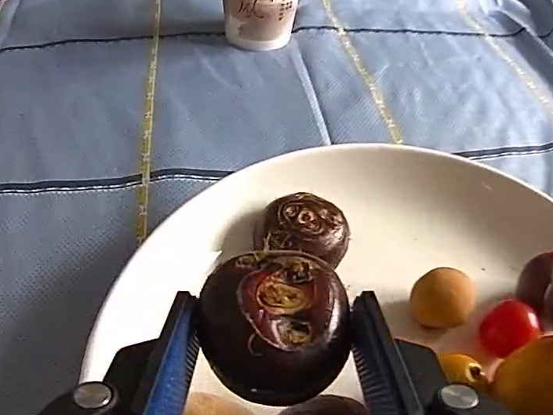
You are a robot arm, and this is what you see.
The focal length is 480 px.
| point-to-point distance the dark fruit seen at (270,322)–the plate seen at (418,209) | 15.6 centimeters |
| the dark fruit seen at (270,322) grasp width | 3.6 centimeters |
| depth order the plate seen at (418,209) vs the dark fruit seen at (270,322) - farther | the plate |
